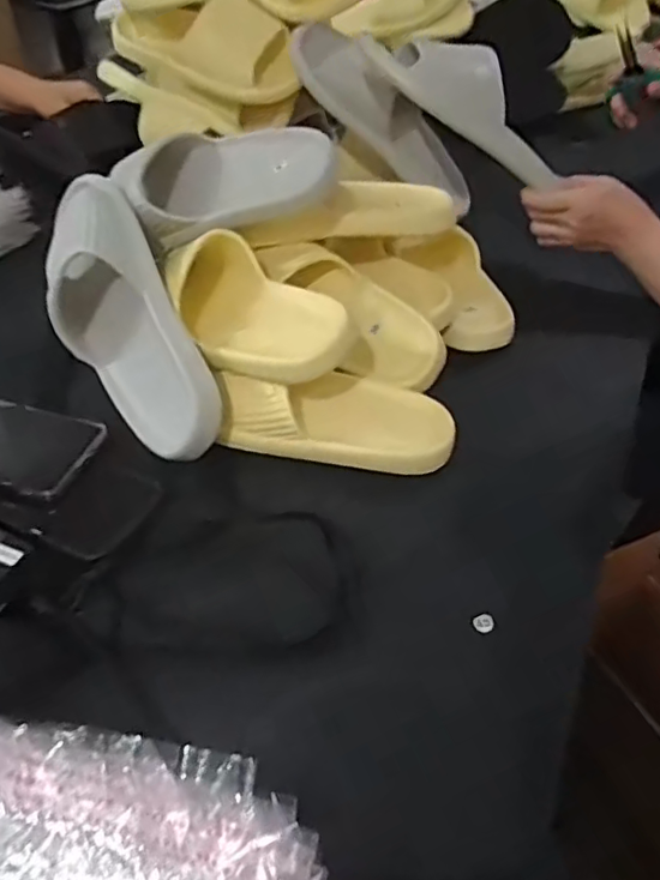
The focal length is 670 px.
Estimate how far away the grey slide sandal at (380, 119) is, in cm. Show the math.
Edge pixels: (297, 29), (466, 214)
Physical span ~ 29.8 cm
Span in pixels = sqrt((466 - 297)**2 + (214 - 29)**2) = 251 px
Depth = focal length * physical span / span in pixels = 670 * 29.8 / 251 = 79.5 cm
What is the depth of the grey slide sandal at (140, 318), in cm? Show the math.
Edge pixels: (69, 185), (199, 457)
Physical span ~ 24.0 cm
Span in pixels = sqrt((199 - 69)**2 + (457 - 185)**2) = 301 px
Depth = focal length * physical span / span in pixels = 670 * 24.0 / 301 = 53.4 cm
